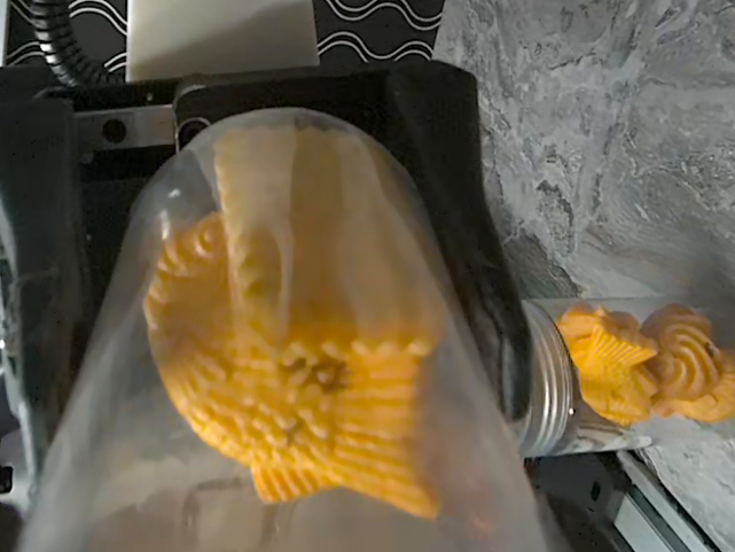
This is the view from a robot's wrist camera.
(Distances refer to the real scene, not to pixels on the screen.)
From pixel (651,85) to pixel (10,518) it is 43.0 cm.
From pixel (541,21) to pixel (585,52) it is 5.7 cm.
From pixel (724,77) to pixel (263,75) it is 32.2 cm.
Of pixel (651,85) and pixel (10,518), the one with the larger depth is pixel (651,85).
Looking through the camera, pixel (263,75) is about 16.7 cm away.
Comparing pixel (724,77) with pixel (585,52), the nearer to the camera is pixel (724,77).
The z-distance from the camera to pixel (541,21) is 54.4 cm.
